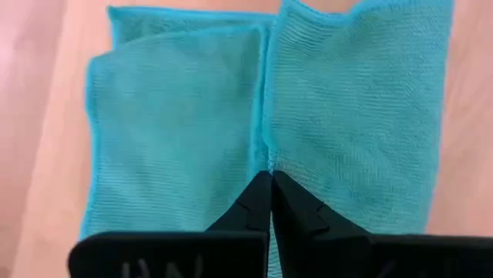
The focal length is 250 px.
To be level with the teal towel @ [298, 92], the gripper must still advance 0.037 metres.
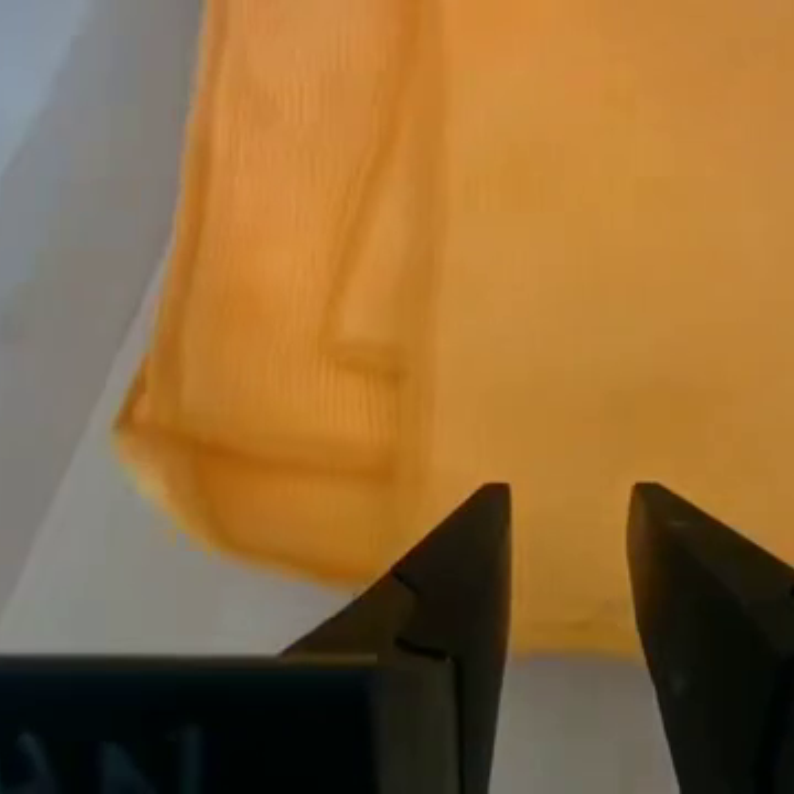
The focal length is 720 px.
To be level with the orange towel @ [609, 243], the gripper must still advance 0.044 metres.
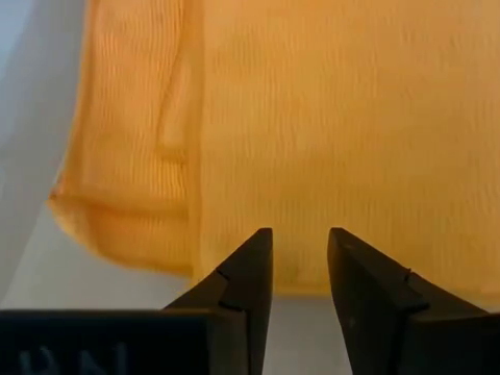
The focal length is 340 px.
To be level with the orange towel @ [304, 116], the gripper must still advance 0.028 metres.
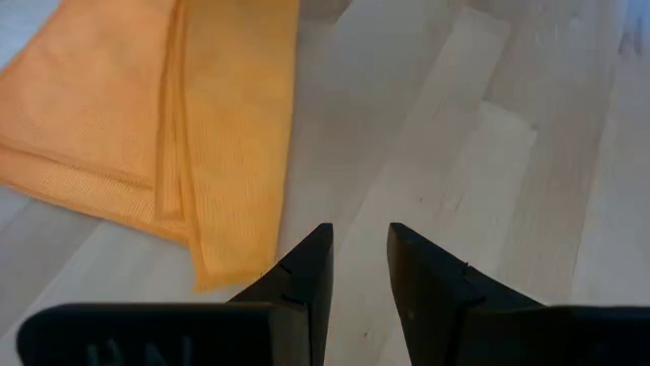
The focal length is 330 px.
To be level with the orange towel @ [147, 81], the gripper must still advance 0.159 metres.
